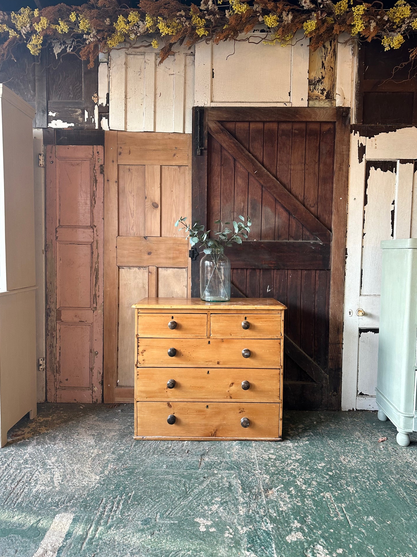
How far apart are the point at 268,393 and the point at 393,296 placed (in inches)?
43.8

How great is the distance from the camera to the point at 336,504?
178cm

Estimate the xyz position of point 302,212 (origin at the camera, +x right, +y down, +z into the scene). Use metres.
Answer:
(0.74, -0.52, 2.80)

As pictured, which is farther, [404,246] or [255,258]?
[255,258]

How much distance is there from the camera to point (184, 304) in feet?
7.82

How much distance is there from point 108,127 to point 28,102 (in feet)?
2.25

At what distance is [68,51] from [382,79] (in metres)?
2.46

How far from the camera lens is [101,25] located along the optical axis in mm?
2609

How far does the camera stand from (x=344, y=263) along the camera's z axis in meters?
2.82

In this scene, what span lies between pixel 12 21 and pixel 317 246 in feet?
9.44

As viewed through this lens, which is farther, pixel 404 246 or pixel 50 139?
pixel 50 139

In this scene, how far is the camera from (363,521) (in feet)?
5.50

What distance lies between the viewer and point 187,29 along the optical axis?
260cm

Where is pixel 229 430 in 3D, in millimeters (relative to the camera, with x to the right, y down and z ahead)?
(138, 1017, 2390)

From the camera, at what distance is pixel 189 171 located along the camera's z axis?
2.86 m

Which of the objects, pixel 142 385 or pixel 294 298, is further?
pixel 294 298

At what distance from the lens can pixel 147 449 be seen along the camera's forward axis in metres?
2.27

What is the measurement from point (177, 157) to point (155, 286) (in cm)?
105

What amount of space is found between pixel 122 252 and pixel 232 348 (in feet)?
3.99

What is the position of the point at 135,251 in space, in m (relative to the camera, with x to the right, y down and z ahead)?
(-0.59, -0.22, 2.90)

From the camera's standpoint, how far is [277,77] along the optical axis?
2.74m
